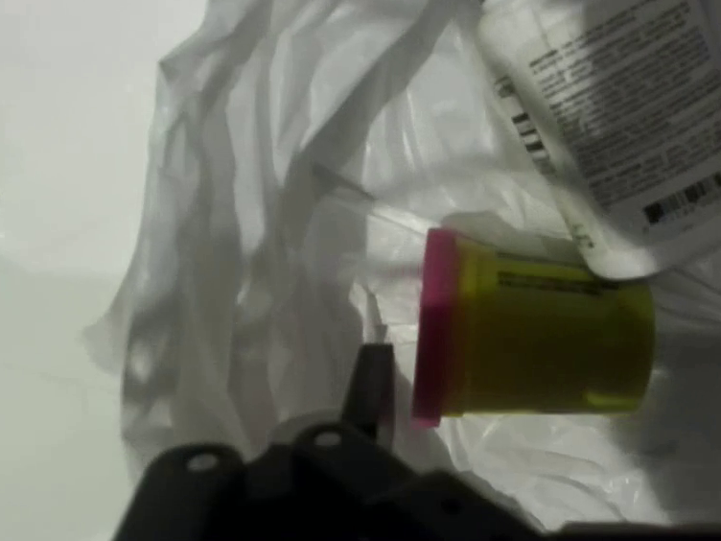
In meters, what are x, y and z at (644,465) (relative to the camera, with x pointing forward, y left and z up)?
(0.194, -0.082, -0.056)

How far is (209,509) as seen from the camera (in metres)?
0.10

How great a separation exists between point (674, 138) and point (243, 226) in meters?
0.12

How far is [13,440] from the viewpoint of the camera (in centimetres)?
26.2

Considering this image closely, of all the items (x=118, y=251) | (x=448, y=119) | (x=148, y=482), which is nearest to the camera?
(x=148, y=482)

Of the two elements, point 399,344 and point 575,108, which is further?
point 399,344

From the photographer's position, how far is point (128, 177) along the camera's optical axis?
218 mm

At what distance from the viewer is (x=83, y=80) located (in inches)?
8.32

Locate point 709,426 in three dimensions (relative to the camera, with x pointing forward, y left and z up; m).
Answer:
(0.186, -0.097, -0.044)

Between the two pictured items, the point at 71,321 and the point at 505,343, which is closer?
the point at 505,343

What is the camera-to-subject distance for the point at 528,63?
12.7cm

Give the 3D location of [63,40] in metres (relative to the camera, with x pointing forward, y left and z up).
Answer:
(0.209, 0.082, 0.064)

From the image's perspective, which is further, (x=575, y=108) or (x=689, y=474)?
(x=689, y=474)

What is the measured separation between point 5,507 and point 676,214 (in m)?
0.26

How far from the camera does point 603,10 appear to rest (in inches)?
4.71

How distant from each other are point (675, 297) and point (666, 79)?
0.234 ft

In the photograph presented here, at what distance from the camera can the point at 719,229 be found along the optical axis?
0.13 meters

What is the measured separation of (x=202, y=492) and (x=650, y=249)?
9.1 centimetres

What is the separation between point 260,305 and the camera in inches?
8.04

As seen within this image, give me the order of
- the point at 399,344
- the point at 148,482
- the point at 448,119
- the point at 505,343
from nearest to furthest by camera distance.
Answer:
the point at 148,482 < the point at 505,343 < the point at 448,119 < the point at 399,344

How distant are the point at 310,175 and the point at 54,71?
0.08 m

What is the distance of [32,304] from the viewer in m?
0.24

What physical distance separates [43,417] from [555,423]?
0.566 feet
